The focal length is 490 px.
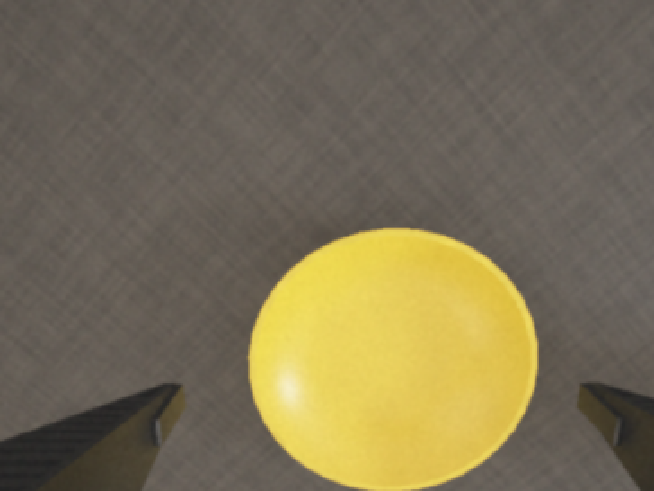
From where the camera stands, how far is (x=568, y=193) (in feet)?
0.788

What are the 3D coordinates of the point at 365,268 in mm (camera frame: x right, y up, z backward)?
(19, -13, -243)

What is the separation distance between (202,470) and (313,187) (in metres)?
0.178

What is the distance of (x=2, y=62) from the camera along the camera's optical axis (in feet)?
0.797

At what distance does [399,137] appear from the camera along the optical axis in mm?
240

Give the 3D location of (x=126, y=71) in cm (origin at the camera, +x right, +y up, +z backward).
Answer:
(-9.1, 7.8, -24.1)

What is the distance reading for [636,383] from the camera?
25.7 centimetres

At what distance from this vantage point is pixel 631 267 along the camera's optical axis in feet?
0.805

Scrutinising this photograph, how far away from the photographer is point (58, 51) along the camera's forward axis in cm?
24.1

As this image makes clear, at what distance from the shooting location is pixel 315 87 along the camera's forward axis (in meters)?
0.238

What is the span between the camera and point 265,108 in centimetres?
24.1

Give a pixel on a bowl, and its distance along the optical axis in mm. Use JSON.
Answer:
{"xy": [392, 360], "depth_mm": 257}
